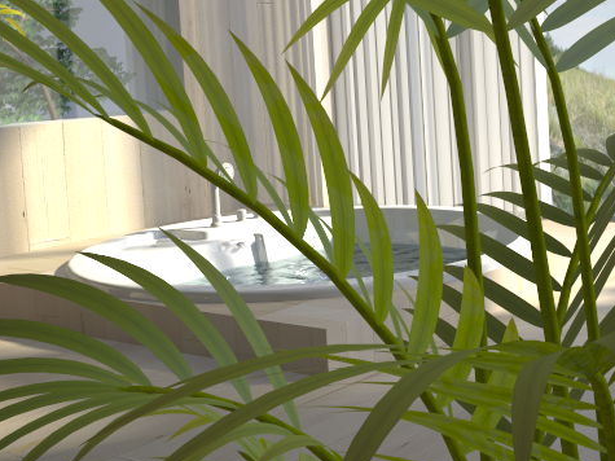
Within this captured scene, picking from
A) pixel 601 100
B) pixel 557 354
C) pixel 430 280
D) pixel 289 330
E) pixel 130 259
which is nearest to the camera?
pixel 557 354

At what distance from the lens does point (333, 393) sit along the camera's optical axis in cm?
276

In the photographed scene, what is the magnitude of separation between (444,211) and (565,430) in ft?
13.2

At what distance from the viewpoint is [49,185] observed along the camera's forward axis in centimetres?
442

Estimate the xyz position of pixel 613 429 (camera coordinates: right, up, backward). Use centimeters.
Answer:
(12, -8, -44)

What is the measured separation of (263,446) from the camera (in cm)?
84

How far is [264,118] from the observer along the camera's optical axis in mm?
5244

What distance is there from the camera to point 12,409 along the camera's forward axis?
22.6 inches

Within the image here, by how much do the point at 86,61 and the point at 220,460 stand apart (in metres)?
1.91

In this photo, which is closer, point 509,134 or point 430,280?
point 430,280

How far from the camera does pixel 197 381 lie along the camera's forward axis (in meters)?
0.32

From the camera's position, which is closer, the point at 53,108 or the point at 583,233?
the point at 583,233

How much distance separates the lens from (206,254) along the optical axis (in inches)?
167

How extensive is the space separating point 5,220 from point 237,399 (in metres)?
1.83

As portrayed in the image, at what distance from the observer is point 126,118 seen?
466 cm

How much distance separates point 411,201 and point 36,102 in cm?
175

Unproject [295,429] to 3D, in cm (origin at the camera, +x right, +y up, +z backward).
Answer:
(-1, -10, -62)

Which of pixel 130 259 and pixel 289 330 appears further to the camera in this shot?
pixel 130 259

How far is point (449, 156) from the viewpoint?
5.10 meters

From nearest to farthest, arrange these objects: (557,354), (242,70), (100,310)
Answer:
1. (557,354)
2. (100,310)
3. (242,70)

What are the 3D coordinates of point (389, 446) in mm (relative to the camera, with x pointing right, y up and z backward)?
(168, -437, -2376)

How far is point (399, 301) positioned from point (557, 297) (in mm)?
697

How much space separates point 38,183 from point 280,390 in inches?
166
